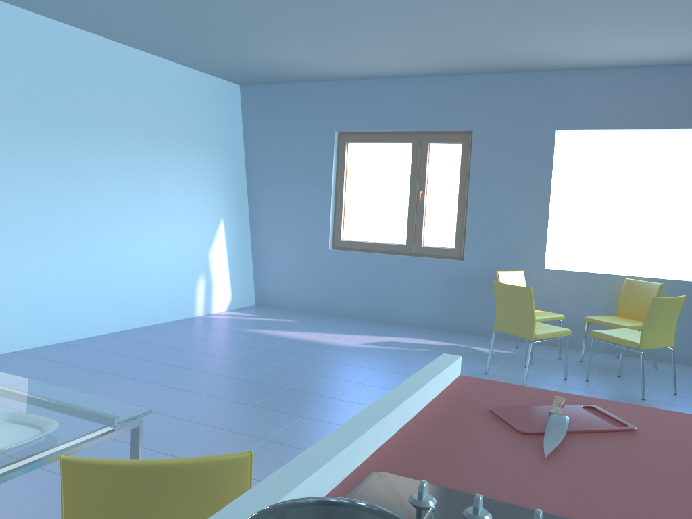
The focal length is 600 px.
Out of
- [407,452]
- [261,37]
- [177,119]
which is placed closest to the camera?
[407,452]

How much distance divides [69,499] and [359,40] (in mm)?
4293

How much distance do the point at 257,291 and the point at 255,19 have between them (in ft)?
10.9

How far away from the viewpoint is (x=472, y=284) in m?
5.83

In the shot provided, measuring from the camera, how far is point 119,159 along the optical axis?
5165 millimetres

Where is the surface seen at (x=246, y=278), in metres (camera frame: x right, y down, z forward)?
(-1.12, 0.21, 6.79)

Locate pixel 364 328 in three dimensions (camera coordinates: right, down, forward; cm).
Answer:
(18, 68, 592)

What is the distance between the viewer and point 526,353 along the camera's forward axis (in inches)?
184

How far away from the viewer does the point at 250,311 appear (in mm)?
6472

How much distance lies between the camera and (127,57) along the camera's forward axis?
17.4 ft

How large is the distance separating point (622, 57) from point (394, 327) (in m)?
3.14

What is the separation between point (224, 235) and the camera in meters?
6.44

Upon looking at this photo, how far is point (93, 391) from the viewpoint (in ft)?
11.7

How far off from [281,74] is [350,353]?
305 cm

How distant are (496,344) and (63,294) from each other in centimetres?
370

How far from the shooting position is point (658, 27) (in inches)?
160

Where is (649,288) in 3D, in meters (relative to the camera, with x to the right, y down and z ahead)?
(2.50, 0.24, 4.93)

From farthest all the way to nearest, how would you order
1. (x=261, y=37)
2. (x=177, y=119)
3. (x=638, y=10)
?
(x=177, y=119)
(x=261, y=37)
(x=638, y=10)

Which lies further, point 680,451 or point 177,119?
point 177,119

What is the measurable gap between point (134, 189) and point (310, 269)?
82.0 inches

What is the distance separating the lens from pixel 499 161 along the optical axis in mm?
5652

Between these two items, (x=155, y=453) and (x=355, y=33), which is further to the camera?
(x=355, y=33)

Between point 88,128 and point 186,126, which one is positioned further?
point 186,126
